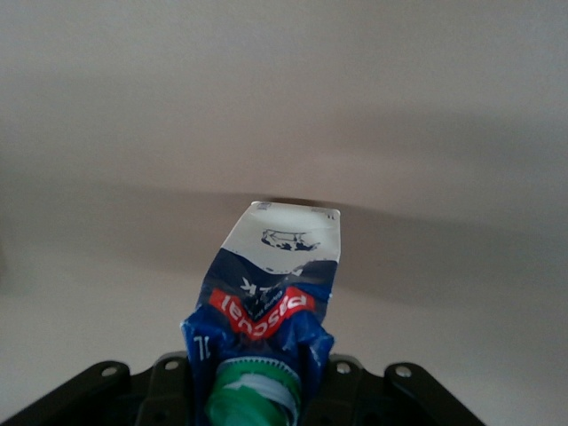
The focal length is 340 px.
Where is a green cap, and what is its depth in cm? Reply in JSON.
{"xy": [255, 392], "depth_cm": 9.9}
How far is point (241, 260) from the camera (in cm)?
17.5
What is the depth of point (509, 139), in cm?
26.5
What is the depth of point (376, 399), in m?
0.098
